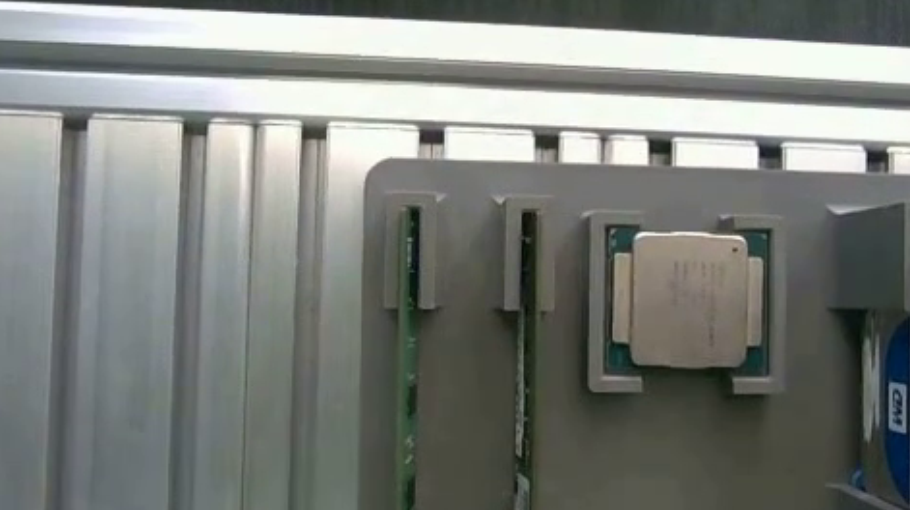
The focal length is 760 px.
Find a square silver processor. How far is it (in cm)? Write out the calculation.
Position in the image: (688, 277)
Edges: (689, 232), (689, 368)
Span in the image = 368 − 232 = 136 px
True span ≈ 4.3 cm
Distance = focal length × true span / span in the image = 760 × 4.3 / 136 = 24.0 cm
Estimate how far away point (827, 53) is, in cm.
27.3
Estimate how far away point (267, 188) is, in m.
0.26
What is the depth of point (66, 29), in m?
0.25
